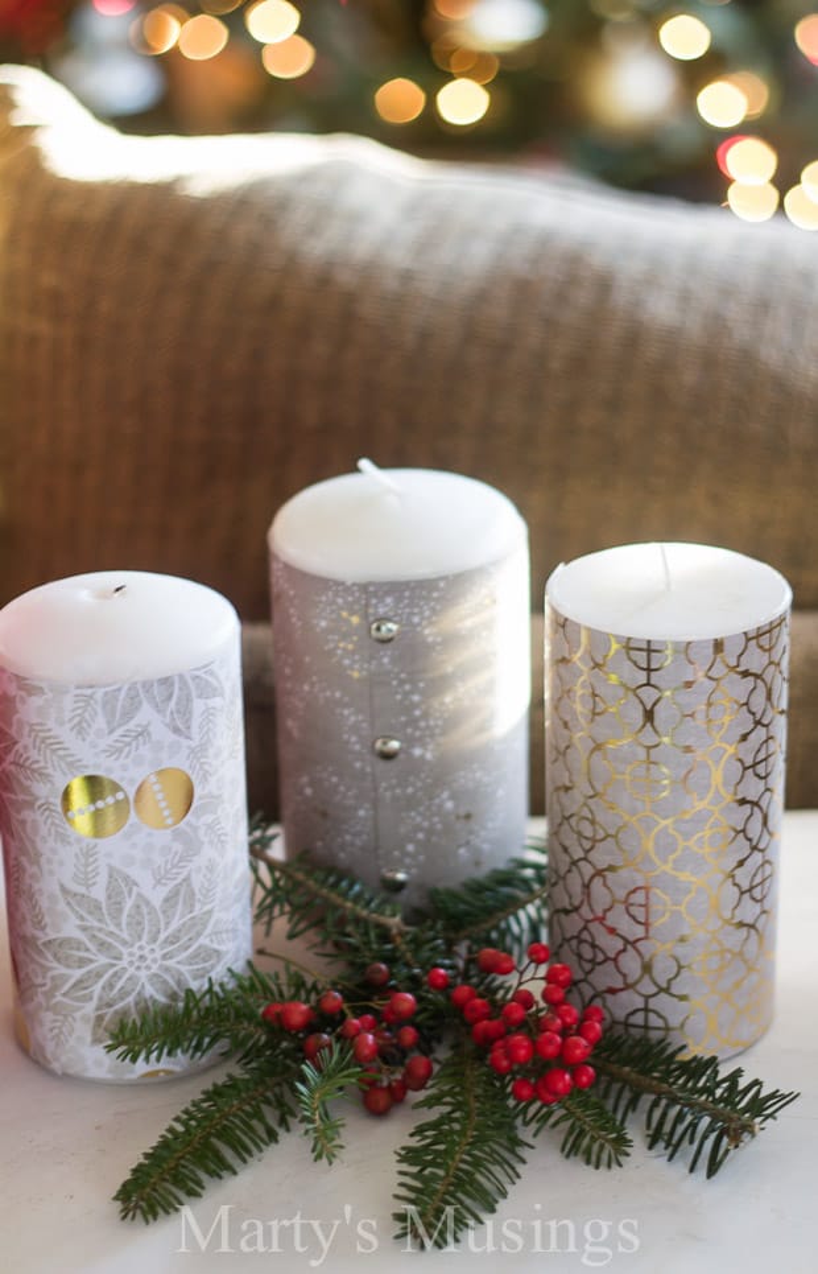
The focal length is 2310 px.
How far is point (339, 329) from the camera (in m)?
0.96
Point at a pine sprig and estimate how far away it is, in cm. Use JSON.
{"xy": [684, 1099], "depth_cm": 66.2}
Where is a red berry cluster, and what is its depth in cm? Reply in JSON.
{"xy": [529, 1025], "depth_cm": 68.1}
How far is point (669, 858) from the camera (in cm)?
66.8
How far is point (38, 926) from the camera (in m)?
0.68
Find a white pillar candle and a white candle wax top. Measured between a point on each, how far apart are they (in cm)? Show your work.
White pillar candle: at (669, 786), depth ≈ 66.0 cm
White candle wax top: at (395, 524), depth ≈ 72.6 cm
Difference across the image ≈ 11.1 cm
Depth difference = 72.6 − 66.0 = 6.6 cm
Total distance = √(difference across the image² + depth difference²) = √(11.1² + 6.6²) = 12.9 cm
